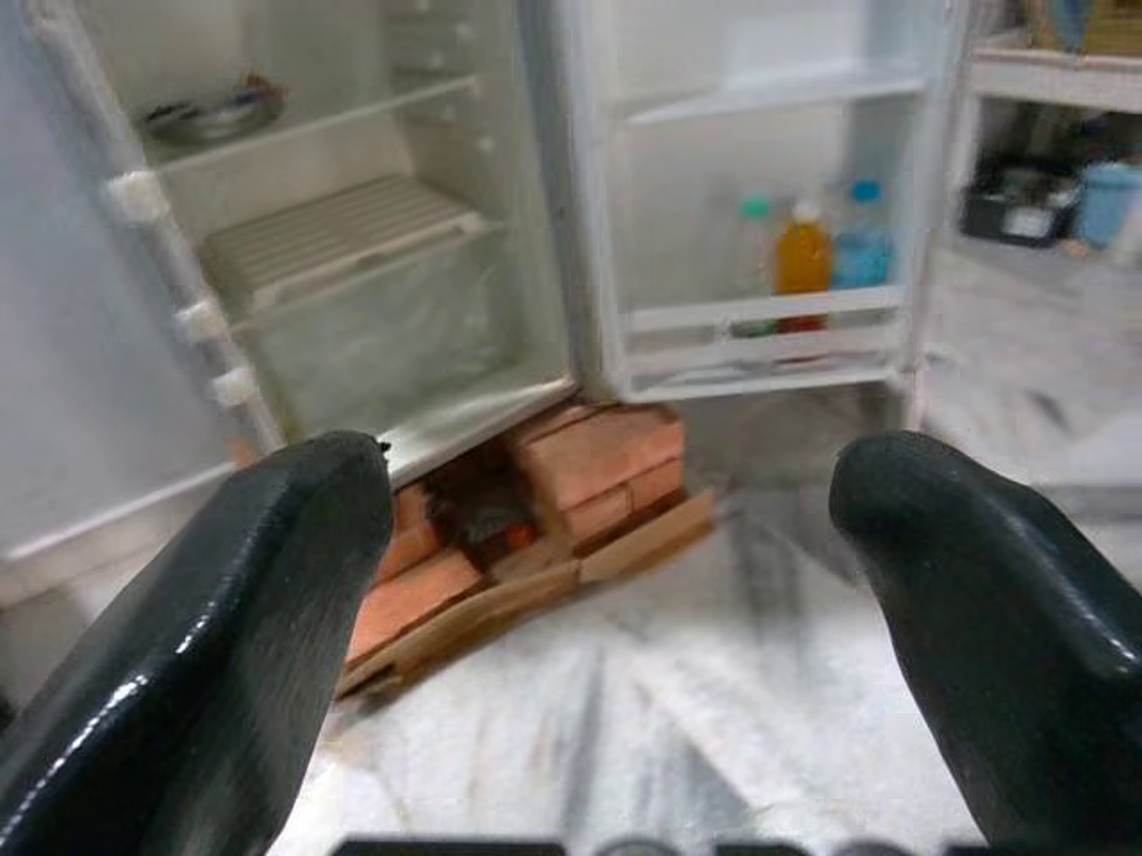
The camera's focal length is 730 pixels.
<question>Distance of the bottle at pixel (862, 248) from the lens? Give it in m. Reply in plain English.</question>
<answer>Relative to the camera, the bottle at pixel (862, 248) sits at a depth of 0.838 m.</answer>
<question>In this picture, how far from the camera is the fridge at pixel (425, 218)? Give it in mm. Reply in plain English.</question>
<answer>The camera sees the fridge at pixel (425, 218) at a depth of 922 mm.</answer>
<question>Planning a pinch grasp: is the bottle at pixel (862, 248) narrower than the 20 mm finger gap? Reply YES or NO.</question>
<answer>NO</answer>
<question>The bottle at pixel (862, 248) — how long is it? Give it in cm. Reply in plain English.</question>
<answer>Measured end to end, the bottle at pixel (862, 248) is approximately 11.6 cm.</answer>
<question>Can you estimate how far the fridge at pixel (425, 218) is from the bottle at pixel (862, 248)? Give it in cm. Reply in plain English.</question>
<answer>A string stretched from the bottle at pixel (862, 248) to the fridge at pixel (425, 218) would measure 52.8 cm.</answer>
